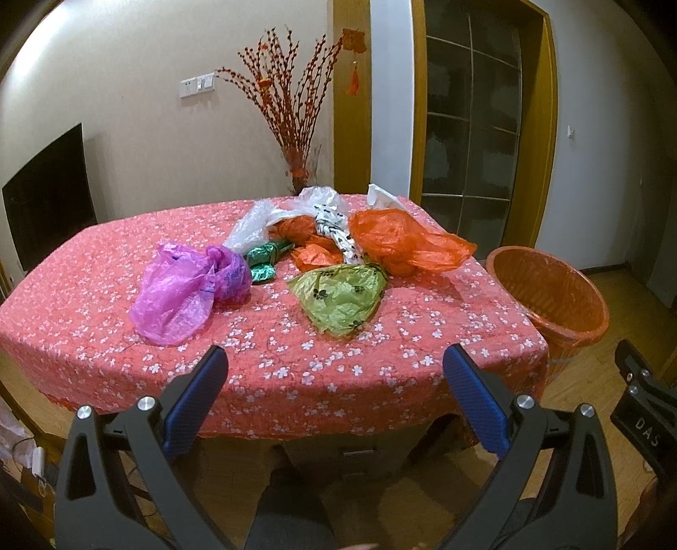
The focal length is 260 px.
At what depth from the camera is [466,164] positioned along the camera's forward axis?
139.8 cm

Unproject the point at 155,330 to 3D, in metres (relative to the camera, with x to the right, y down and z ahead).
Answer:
(-0.194, 0.058, 0.225)

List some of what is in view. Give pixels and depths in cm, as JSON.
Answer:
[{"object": "table", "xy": [297, 380], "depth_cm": 20.4}]

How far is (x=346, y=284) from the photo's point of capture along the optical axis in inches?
11.05

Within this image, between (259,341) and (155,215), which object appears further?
(155,215)

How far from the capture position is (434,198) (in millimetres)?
1507

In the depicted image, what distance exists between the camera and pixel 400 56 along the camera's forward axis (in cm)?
81.3

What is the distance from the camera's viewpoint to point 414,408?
0.744ft

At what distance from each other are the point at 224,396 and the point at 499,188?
1.94m

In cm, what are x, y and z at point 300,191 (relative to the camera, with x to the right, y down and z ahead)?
(-11.5, -27.0, 78.9)

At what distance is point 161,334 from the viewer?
226mm

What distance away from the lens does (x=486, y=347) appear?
229 mm

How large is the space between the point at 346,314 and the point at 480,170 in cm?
166.4

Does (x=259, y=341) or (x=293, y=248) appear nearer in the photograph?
(x=259, y=341)

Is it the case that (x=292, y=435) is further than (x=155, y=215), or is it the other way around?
(x=155, y=215)

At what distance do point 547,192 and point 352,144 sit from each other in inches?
51.66

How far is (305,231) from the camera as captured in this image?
38.7cm

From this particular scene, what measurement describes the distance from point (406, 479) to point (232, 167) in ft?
4.71
